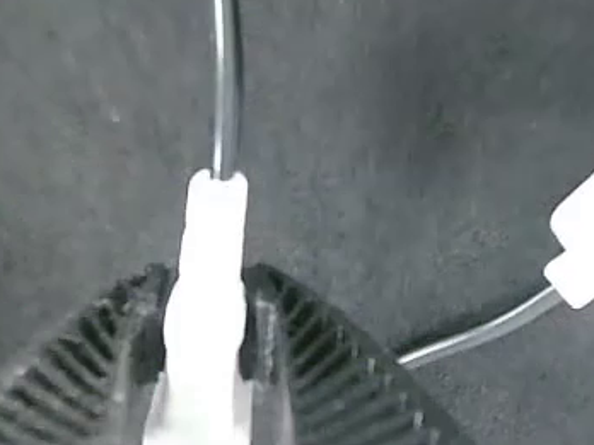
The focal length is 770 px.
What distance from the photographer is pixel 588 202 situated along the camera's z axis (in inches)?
6.64

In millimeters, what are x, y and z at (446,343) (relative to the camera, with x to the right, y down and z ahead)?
(35, 29, 188)

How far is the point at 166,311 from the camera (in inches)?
4.60

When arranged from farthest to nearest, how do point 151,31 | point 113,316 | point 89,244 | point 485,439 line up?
point 485,439, point 89,244, point 151,31, point 113,316

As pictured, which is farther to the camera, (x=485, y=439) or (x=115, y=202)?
(x=485, y=439)

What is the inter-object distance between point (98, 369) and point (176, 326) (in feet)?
0.051

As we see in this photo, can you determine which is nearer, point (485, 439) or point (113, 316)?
point (113, 316)

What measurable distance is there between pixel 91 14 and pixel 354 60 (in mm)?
56

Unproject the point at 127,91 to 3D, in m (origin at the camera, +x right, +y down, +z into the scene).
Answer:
(-0.037, -0.028, 0.165)

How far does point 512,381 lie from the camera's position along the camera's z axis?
7.63 inches

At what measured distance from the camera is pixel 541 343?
0.622 feet

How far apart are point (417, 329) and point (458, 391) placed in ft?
0.067

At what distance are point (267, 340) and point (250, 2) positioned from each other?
7.5 centimetres

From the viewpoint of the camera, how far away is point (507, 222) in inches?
6.96

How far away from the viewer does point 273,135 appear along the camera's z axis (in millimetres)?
169

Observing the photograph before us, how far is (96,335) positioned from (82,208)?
0.245 feet

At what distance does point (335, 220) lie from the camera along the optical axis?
0.581 ft

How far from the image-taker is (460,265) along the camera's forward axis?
181mm

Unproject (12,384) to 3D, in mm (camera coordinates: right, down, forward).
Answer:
(-35, 20, 96)

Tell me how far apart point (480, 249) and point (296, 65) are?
6.0 cm

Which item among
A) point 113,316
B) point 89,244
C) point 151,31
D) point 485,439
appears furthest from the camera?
point 485,439

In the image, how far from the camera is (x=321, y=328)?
0.113m
